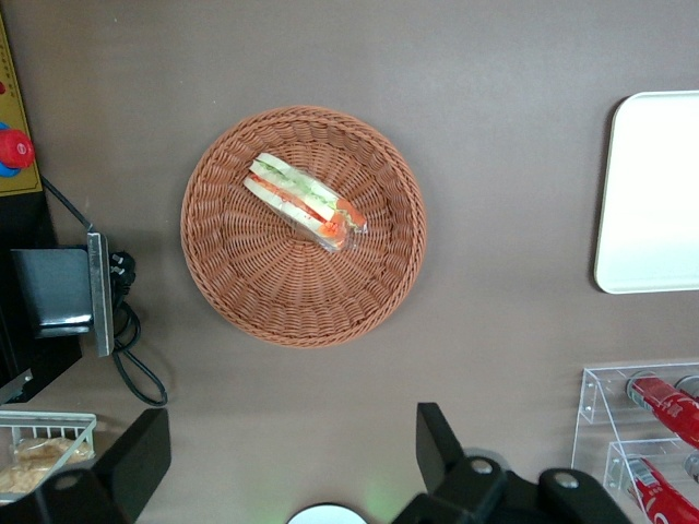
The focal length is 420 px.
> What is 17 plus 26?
17 plus 26 is 43.
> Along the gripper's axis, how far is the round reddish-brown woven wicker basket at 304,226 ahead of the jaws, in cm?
30.5 centimetres
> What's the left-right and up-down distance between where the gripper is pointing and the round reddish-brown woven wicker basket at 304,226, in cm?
left: 3.8 centimetres / up: 4.7 centimetres
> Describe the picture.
A wrapped sandwich lies in a round woven basket, seen from above, with a white tray, a clear rack of red drinks and some equipment around it.
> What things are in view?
A wicker basket, a wrapped sandwich, a white tray, red bottles or cans in a clear rack, a white basket with packets, a red button and black cables are in view.
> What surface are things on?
They are on a plain, smooth grey surface.
